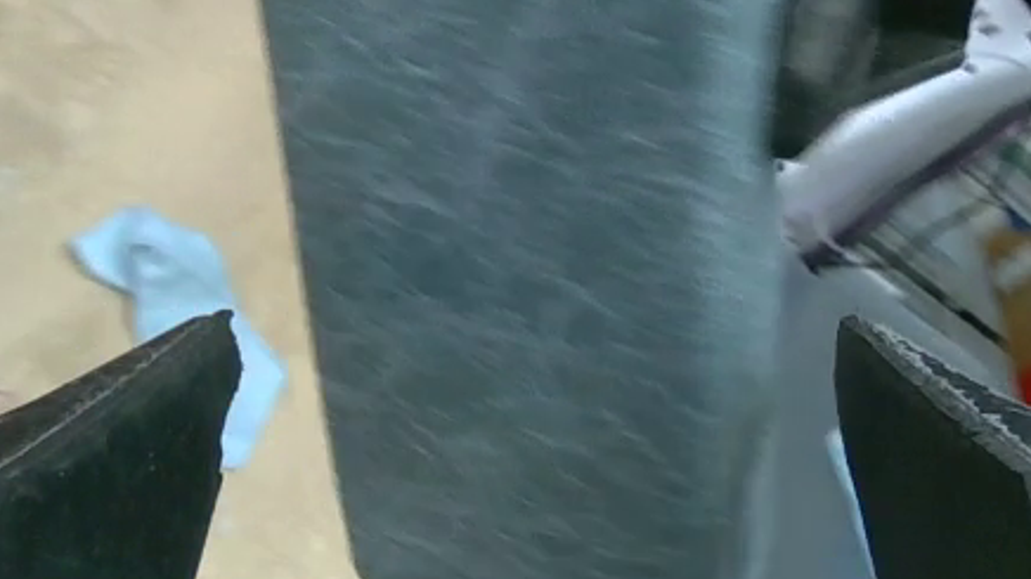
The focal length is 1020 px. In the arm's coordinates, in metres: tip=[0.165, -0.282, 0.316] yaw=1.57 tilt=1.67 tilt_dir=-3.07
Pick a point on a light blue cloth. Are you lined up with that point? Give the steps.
Light blue cloth: pixel (157, 261)
Where the gripper would land if lowered straight down: (533, 335)
Error right in the picture ≈ -0.016 m
Error up in the picture ≈ 0.226 m
Picture right, in the arm's axes = (cos(yaw), sin(yaw)) = (cos(1.57), sin(1.57)) = (0.001, 1.000)
Picture up, in the arm's axes = (-sin(yaw), cos(yaw)) = (-1.000, 0.001)
Move = error right × picture right + error up × picture up = -0.016 × (0.001, 1.000) + 0.226 × (-1.000, 0.001) = (-0.226, -0.016) m
New position = tip + move = (0.165, -0.282) + (-0.226, -0.016) = (-0.061, -0.298) m
Length of the move = √((-0.226)² + (-0.016)²) = 0.227 m
Lined up (within 0.02 m)? 0.227 ≥ 0.02, so no
